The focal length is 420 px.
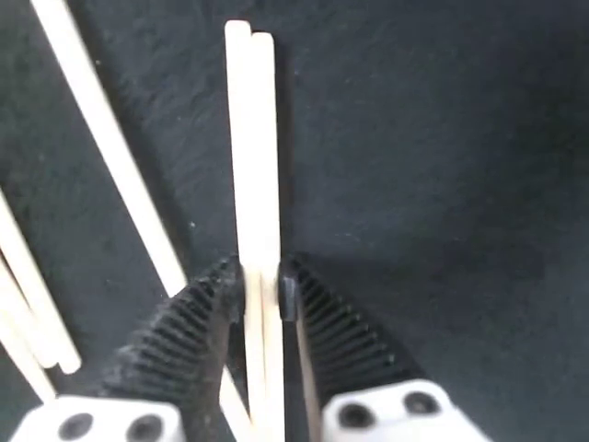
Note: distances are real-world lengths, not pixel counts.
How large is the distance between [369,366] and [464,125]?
0.069 metres

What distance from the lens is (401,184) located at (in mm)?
120

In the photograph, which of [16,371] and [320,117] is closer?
[320,117]

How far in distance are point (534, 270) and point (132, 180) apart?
12.4 centimetres

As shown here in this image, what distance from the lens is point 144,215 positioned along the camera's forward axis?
0.393 ft

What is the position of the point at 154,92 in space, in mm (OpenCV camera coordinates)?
(-35, -32, 108)

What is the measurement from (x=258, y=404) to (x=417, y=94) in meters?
0.112

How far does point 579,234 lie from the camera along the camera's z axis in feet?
0.415

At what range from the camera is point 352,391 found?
8.4cm

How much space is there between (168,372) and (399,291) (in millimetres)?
76

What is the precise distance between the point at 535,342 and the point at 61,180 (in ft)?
0.517

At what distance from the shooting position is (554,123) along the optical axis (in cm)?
11.4

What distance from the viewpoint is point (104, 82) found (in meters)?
0.107

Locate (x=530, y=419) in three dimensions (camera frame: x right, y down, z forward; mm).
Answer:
(91, 76, 156)

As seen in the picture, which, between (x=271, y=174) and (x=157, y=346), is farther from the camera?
(x=271, y=174)

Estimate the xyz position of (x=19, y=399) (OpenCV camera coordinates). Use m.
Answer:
(-0.094, 0.064, 0.145)

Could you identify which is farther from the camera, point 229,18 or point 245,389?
point 245,389

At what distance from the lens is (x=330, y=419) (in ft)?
0.249

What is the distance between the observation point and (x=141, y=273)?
12.8cm

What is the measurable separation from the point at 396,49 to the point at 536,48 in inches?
1.41

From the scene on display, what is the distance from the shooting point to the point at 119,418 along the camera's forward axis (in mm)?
75
